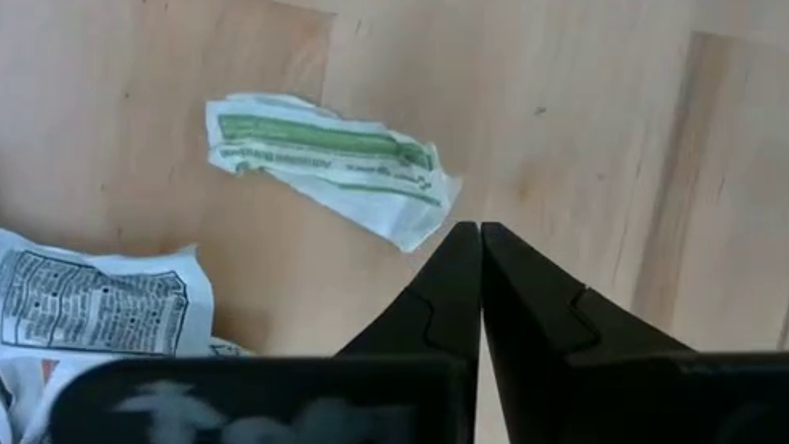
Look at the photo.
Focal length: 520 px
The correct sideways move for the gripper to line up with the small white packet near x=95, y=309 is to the left.
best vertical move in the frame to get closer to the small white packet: down
